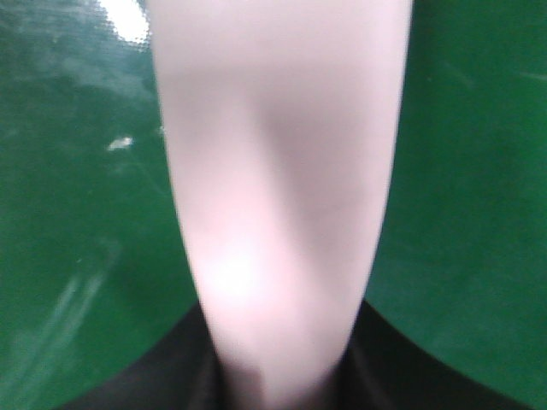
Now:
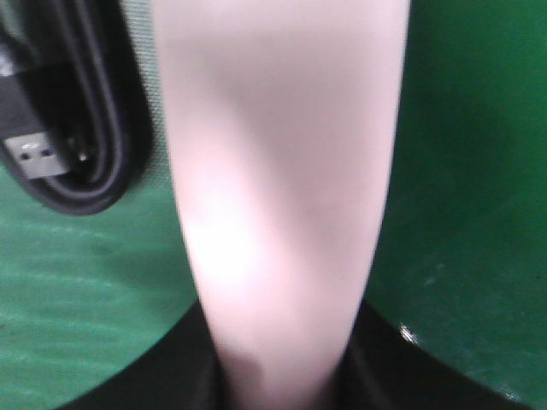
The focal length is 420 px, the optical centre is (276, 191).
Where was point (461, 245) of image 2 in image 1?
[132, 350]
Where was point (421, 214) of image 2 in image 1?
[87, 318]
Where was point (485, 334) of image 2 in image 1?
out of view
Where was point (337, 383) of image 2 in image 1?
on the gripper
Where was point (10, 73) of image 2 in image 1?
out of view
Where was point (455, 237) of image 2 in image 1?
[126, 342]
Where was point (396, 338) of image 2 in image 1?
on the gripper
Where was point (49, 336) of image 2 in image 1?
out of view
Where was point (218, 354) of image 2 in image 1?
on the gripper
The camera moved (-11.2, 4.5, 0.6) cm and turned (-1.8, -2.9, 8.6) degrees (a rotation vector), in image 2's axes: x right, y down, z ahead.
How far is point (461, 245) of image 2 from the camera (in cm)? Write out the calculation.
Match in image 1: (132, 350)
Lens distortion: small
With the camera's turn undone = (132, 350) rotated by (1.8, 2.9, -8.6) degrees = (180, 351)
Parallax in x = 180 − 461 = -281 px
Pixels from centre = 180 − 276 = -96 px
Depth = (focal length × move right − pixels from centre × move ahead) / parallax = (420 × (-11.2) − (-96) × 0.6) / (-281) = (-4704 − (-57.6)) / (-281) = -4646.4 / (-281) = 16.5 cm
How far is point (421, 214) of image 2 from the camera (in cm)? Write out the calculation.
Match in image 1: (87, 318)
Lens distortion: small
With the camera's turn undone = (87, 318) rotated by (1.8, 2.9, -8.6) degrees = (133, 326)
Parallax in x = 133 − 421 = -288 px
Pixels from centre = 133 − 276 = -143 px
Depth = (focal length × move right − pixels from centre × move ahead) / parallax = (420 × (-11.2) − (-143) × 0.6) / (-288) = (-4704 − (-85.8)) / (-288) = -4618.2 / (-288) = 16.0 cm
